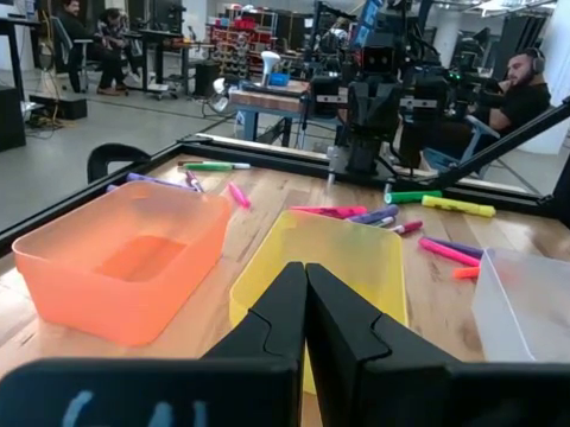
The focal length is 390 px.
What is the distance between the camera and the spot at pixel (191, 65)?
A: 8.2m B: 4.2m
B
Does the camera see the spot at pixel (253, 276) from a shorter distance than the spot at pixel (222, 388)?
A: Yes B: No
B
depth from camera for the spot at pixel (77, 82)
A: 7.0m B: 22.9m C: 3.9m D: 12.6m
C
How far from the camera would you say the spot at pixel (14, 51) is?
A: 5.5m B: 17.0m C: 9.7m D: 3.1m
D
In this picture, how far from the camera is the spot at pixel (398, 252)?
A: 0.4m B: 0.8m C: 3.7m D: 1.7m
A
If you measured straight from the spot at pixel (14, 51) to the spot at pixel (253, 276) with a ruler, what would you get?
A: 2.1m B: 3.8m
B
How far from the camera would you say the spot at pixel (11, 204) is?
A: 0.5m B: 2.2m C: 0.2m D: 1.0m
B
